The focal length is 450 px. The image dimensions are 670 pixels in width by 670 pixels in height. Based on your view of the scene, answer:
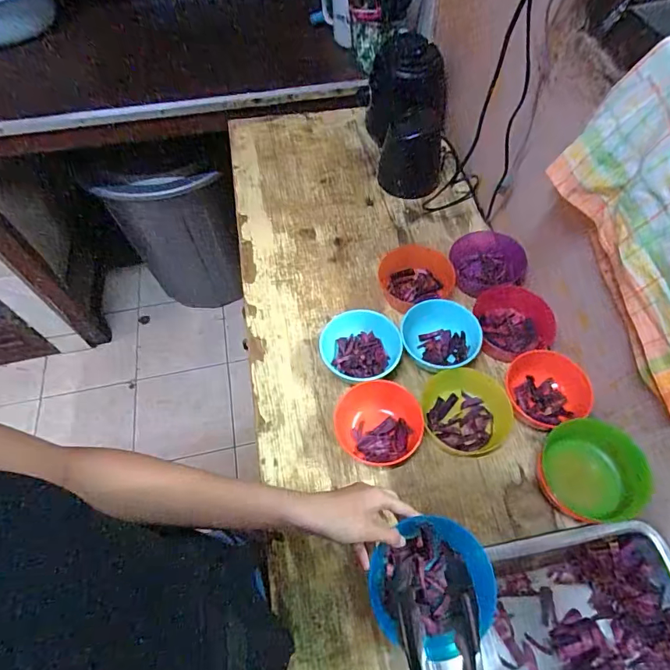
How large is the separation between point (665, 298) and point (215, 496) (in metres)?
0.448

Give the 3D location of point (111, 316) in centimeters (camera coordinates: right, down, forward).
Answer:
(-74.0, -6.1, 153.0)

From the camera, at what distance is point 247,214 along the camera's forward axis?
81.2cm

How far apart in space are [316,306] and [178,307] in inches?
38.19

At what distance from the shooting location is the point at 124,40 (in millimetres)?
970

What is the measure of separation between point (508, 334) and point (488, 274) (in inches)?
4.77

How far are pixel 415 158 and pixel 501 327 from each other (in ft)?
1.332

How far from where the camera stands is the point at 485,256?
0.723 m

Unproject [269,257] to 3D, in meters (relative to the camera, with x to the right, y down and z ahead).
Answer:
(-0.107, -0.128, 0.749)

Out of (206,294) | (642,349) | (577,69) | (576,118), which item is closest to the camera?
(642,349)

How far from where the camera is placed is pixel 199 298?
61.16 inches

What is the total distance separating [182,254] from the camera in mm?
1428

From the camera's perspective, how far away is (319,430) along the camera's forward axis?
1.992ft

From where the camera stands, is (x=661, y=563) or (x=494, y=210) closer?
(x=661, y=563)

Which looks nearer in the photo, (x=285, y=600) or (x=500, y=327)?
(x=285, y=600)

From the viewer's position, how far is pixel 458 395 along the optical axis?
610 millimetres

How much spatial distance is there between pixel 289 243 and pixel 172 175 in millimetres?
477

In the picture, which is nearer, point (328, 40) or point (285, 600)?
point (285, 600)

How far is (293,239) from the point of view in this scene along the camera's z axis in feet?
2.545

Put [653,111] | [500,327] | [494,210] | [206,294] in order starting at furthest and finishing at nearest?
[206,294] > [494,210] > [500,327] > [653,111]

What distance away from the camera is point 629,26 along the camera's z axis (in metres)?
0.449

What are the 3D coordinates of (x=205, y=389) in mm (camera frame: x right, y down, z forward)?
(-414, 177, 1463)
